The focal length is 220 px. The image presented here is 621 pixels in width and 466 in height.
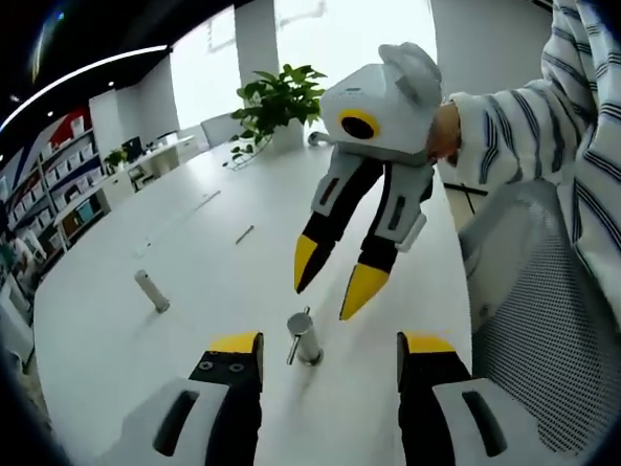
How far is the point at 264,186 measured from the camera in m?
0.553

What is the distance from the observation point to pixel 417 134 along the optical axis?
120 mm

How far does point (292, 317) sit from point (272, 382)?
0.079 meters

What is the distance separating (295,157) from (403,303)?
0.639 meters

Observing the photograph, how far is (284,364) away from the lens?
0.619 feet

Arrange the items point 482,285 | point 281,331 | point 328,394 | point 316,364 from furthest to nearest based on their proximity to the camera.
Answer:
point 482,285
point 281,331
point 316,364
point 328,394

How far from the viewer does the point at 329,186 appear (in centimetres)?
18.5

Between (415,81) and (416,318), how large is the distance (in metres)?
0.224

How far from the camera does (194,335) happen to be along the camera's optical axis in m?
0.220

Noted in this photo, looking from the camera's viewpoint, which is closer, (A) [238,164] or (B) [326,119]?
(B) [326,119]

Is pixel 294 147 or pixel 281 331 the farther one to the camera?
pixel 294 147

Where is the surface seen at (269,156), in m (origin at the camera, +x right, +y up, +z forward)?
(-0.159, 0.292, 0.806)

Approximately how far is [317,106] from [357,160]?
783 millimetres

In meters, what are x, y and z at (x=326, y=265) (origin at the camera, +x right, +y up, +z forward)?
(0.021, -0.044, 0.298)

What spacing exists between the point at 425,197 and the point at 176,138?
392.8 cm

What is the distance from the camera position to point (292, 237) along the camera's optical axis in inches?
14.17

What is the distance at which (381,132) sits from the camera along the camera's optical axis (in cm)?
12.6

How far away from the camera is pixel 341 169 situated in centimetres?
18.1

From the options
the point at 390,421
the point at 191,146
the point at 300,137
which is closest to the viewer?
the point at 390,421

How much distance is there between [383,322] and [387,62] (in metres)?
0.238

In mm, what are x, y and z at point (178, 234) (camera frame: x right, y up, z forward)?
(-285, -1, 417)

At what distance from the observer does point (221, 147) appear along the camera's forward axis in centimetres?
119.2

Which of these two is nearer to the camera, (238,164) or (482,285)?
(482,285)
